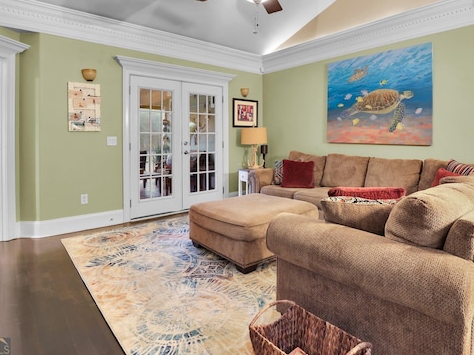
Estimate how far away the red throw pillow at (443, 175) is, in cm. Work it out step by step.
Endpoints: (431, 186), (458, 174)
Actual size ≈ 30.4 cm
Apparent size = √((458 - 431)² + (186 - 174)²) = 30 px
Focal length ≈ 310 px
Depth = focal length × actual size / apparent size = 310 × 30.4 / 30 = 314.1 cm
